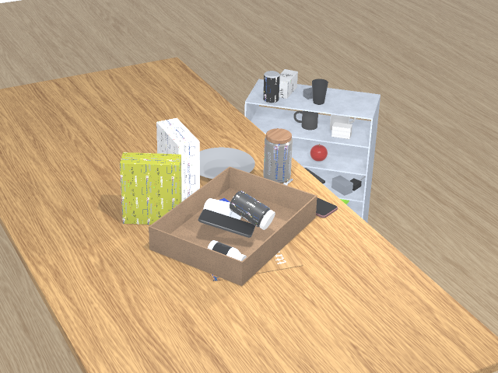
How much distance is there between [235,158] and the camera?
120.60 inches

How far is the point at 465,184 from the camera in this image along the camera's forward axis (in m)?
4.799

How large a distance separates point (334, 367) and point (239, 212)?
22.95 inches

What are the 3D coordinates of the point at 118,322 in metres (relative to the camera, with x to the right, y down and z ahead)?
(-0.321, 0.334, 2.358)

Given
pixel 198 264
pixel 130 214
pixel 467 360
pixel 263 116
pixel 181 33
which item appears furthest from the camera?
pixel 181 33

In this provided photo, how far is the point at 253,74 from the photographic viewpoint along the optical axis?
5.889 meters

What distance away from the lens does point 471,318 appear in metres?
2.403

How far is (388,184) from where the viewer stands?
15.688 ft

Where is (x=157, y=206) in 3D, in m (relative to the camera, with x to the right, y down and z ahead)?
(-0.258, 0.056, 2.702)

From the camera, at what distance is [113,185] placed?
115.01 inches

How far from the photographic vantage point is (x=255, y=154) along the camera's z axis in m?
3.111

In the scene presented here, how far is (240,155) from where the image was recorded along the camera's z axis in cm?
306.5

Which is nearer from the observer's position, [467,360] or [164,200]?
[467,360]

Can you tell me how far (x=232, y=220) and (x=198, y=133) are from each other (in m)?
0.637

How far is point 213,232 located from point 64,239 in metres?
0.413

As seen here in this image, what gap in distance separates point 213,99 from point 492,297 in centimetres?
148.8

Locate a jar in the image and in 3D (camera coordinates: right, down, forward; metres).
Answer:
(278,155), at (0.088, -0.093, 2.897)

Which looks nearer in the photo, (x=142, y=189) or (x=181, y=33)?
(x=142, y=189)

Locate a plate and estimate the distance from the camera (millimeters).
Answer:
(223, 159), 3063 millimeters
